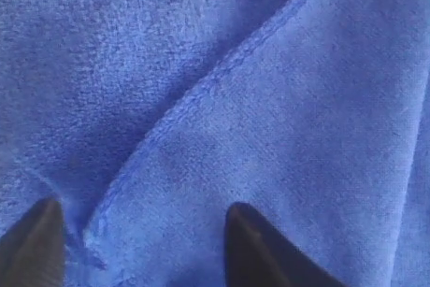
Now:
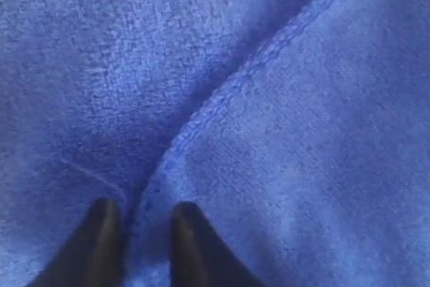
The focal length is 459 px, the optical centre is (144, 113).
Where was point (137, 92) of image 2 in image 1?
[119, 89]
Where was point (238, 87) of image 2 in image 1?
[207, 89]
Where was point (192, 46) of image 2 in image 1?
[168, 51]
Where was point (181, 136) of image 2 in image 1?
[156, 130]
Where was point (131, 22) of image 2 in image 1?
[115, 28]
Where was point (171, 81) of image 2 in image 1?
[149, 82]
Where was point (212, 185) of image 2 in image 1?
[182, 174]
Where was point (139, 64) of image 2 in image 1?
[122, 65]
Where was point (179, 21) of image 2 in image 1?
[157, 28]
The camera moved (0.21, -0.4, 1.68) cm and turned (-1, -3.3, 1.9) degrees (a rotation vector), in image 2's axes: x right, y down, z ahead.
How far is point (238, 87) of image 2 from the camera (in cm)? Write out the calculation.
In image 1: (207, 89)
Lens distortion: small
With the camera's turn undone = (207, 89) rotated by (1, 3.3, -1.9) degrees = (233, 78)
Parallax in y = 78 - 87 = -9 px, too small to triangulate
Depth by eye ≈ 13.0 cm
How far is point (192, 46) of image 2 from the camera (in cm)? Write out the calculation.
In image 1: (168, 51)
Lens distortion: small
With the camera's turn undone = (168, 51) rotated by (1, 3.3, -1.9) degrees = (192, 41)
Parallax in y = 41 - 46 = -5 px, too small to triangulate
Depth by eye ≈ 13.1 cm
